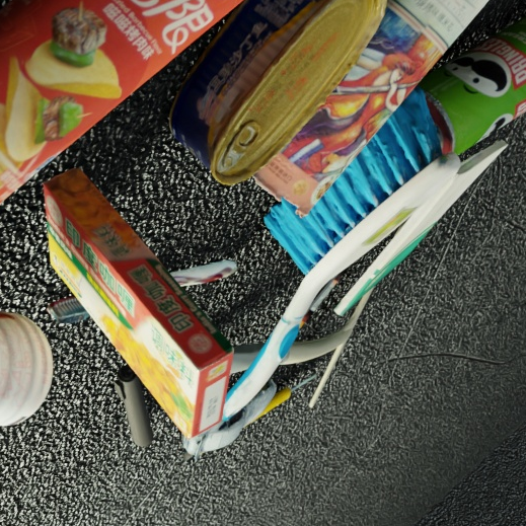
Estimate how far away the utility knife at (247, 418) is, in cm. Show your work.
Opposite edges: (189, 456), (313, 373)
True size across the line of sight ≈ 16.3 cm
Apparent size = √((313 - 189)² + (456 - 373)²) = 149 px
Focal length ≈ 930 px
Depth = focal length · true size / apparent size = 930 · 16.3 / 149 = 101.7 cm
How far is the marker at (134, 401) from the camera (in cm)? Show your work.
Opposite edges: (124, 365), (146, 446)
True size across the line of sight ≈ 7.4 cm
Apparent size = √((146 - 124)² + (446 - 365)²) = 84 px
Depth = focal length · true size / apparent size = 930 · 7.4 / 84 = 81.9 cm
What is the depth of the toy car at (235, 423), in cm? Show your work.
Opposite edges: (185, 450), (276, 388)
True size across the line of sight ≈ 11.4 cm
Apparent size = √((276 - 185)² + (450 - 388)²) = 110 px
Depth = focal length · true size / apparent size = 930 · 11.4 / 110 = 96.4 cm
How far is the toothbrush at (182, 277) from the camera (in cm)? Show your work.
Opposite edges: (49, 315), (236, 269)
True size across the line of sight ≈ 14.3 cm
Apparent size = √((236 - 49)² + (315 - 269)²) = 193 px
Depth = focal length · true size / apparent size = 930 · 14.3 / 193 = 68.9 cm
